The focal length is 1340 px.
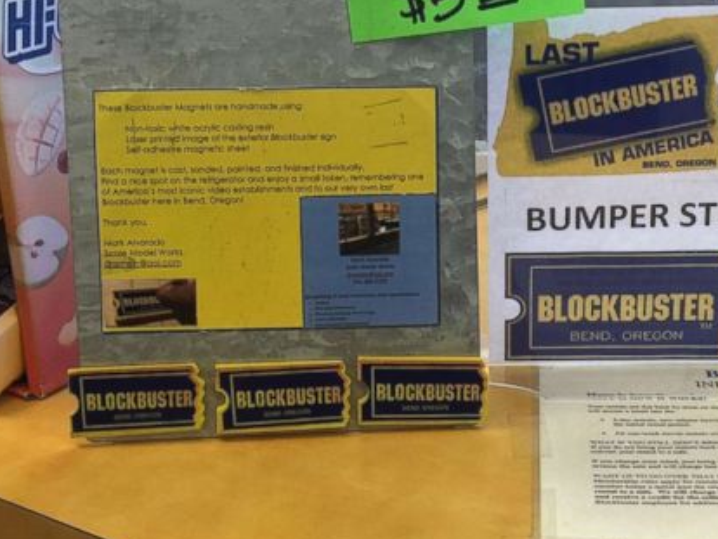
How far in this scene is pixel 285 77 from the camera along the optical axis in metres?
0.76

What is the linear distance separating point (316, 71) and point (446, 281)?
142 mm

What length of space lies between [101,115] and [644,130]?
1.04 ft

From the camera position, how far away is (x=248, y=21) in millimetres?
757

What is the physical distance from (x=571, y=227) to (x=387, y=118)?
0.14 m

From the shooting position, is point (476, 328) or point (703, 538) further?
point (476, 328)

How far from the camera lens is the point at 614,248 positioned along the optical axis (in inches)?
31.8

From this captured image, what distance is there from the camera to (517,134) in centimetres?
79

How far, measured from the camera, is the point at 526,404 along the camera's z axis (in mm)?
815

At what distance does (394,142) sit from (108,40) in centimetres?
17

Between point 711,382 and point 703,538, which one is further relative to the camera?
point 711,382

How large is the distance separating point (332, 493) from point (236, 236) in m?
0.16

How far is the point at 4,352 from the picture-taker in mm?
825

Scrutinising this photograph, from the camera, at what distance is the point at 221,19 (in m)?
0.76

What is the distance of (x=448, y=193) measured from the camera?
30.4 inches

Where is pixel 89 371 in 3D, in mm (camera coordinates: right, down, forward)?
(-153, 58, 776)

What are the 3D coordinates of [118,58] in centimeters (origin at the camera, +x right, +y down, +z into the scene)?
(-13, -12, 76)

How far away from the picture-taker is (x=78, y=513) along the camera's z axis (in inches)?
28.4

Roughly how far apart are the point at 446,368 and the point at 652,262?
0.14 m

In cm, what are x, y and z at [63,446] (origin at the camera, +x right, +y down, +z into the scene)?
(-17, 10, 79)
